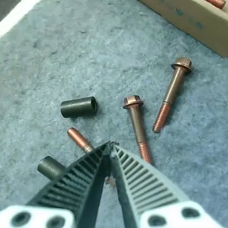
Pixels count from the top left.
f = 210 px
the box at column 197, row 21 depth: 18.8cm.
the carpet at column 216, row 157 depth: 18.5cm.
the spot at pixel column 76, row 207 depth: 8.1cm.
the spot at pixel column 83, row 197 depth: 8.7cm.
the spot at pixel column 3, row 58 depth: 28.0cm.
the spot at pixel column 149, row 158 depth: 19.7cm.
